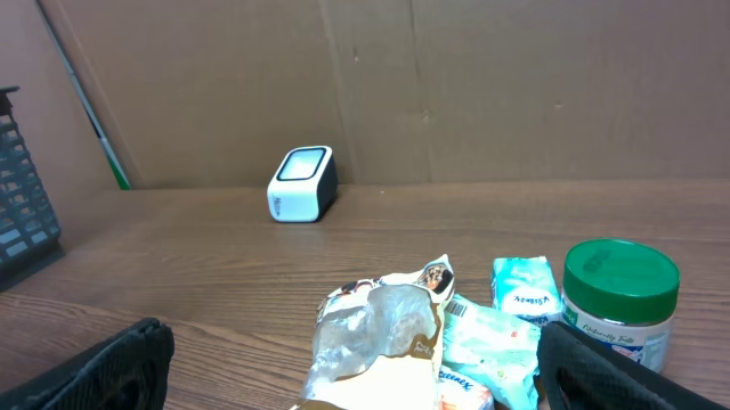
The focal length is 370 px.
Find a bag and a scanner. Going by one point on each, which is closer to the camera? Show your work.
Bag: pixel (382, 335), depth ≈ 28.9 cm
Scanner: pixel (301, 181), depth ≈ 58.1 cm
Compare the depths: 28.9 < 58.1
Answer: bag
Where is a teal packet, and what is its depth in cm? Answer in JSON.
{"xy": [491, 341], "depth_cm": 28.8}
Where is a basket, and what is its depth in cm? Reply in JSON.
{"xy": [23, 195], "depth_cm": 57.4}
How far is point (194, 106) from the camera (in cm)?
77.6
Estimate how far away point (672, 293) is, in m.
0.227
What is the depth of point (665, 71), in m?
0.464
